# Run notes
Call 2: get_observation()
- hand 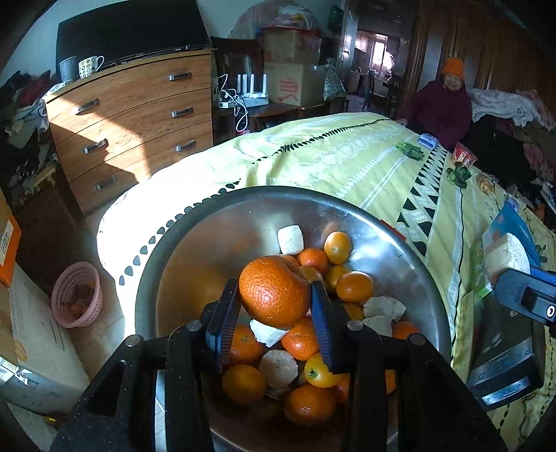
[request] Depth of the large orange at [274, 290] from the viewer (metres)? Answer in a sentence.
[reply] It's roughly 0.095 m from the lens.
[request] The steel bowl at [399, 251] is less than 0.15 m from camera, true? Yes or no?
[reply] No
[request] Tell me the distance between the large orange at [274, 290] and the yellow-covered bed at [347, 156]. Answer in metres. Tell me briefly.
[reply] Around 0.506 m, point to point.
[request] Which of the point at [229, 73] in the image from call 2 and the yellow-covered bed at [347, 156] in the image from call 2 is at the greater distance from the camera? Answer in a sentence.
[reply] The point at [229, 73] in the image from call 2 is farther.
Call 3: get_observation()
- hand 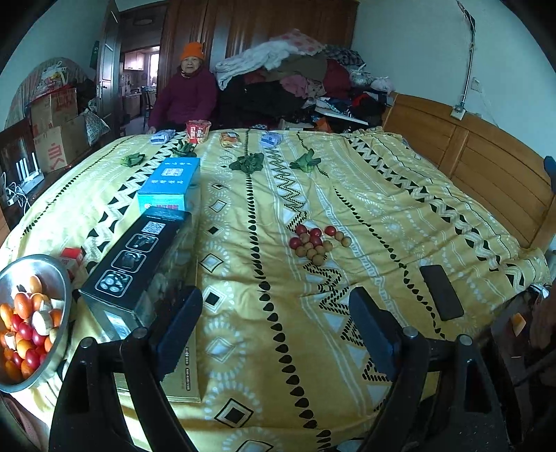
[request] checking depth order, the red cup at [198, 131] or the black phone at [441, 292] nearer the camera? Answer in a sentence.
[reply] That would be the black phone.
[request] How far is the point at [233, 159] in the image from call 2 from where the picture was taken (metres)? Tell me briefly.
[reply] 0.427 m.
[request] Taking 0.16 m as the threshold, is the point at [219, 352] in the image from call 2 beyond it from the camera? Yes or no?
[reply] No
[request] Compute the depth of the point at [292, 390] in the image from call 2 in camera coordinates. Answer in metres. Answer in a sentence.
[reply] The camera is 0.142 m from the point at [292, 390] in the image from call 2.
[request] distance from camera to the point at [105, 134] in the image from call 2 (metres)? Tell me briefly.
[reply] 0.582 m.
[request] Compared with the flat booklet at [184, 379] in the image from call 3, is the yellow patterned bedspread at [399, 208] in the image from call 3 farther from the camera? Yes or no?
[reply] Yes
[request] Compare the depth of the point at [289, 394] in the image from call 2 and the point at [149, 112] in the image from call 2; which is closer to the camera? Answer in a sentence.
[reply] The point at [289, 394] in the image from call 2 is closer to the camera.
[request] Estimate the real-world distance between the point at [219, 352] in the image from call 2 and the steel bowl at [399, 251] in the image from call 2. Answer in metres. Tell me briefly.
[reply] Roughly 0.235 m in a straight line.
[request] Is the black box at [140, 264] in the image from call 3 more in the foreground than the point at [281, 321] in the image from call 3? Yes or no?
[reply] Yes
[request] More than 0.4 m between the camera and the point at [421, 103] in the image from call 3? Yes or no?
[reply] Yes
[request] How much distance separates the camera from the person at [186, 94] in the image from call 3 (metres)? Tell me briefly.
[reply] Estimated at 1.227 m.
